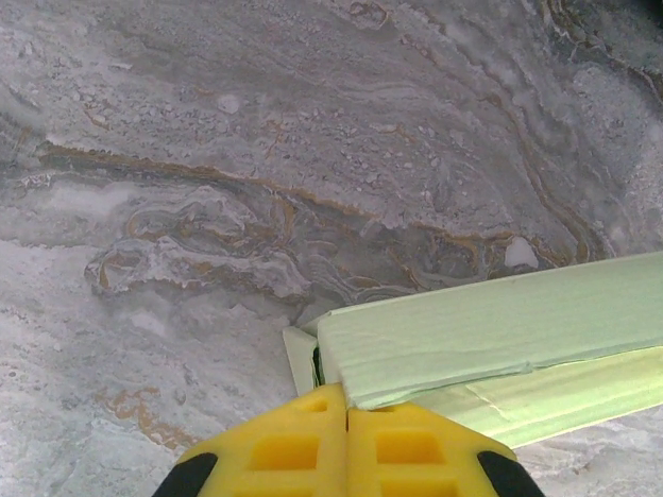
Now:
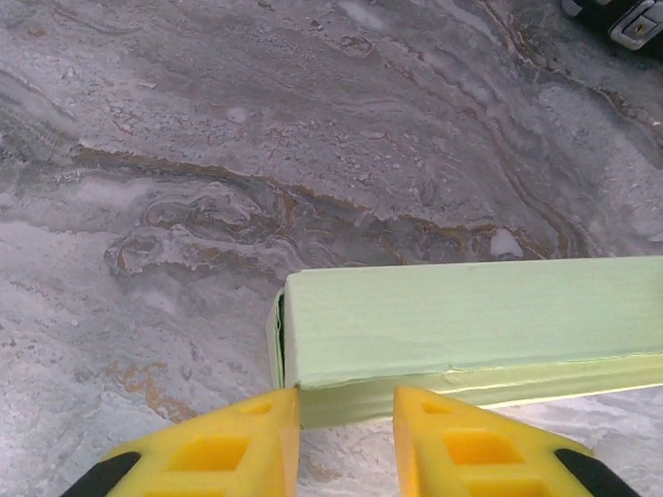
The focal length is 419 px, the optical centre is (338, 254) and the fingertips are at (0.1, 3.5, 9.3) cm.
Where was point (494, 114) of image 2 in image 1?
[521, 101]
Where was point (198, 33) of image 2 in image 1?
out of view
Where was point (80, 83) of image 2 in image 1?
[41, 63]
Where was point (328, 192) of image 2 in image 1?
[332, 197]
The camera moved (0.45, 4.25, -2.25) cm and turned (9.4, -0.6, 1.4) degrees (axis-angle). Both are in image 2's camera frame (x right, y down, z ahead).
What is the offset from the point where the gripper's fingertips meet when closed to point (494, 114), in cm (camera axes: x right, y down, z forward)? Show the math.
In image 1: (521, 101)
Lens distortion: small
With the camera's turn undone = (521, 101) rotated by (-9.4, 0.6, -1.4) degrees = (515, 170)
Shift in y = 170 - 114 = 56 px
Pixels from centre = 170 - 254 = -84 px
Depth = (focal length * move down - pixels from centre * move ahead) / shift = (419 * 4.25 - (-84) * (-2.25)) / 56 = (1780.75 - 189) / 56 = 1591.75 / 56 = 28.4 cm
Right of the camera ~ 10.7 cm
Down from the camera ~ -9.6 cm
From the fingertips = (right, down, depth) - fingertips = (10.7, -9.6, 28.4) - (0.1, 3.5, 9.3) = (10.6, -13.1, 19.1) cm
Between the fingers? no
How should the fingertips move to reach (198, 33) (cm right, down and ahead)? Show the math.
In image 1: out of view, so can't triangulate
Depth ~ 25.4 cm
Right of the camera ~ -8.6 cm
Down from the camera ~ -13.6 cm
From the fingertips = (right, down, depth) - fingertips = (-8.6, -13.6, 25.4) - (0.1, 3.5, 9.3) = (-8.7, -17.1, 16.1) cm
Between the fingers? no
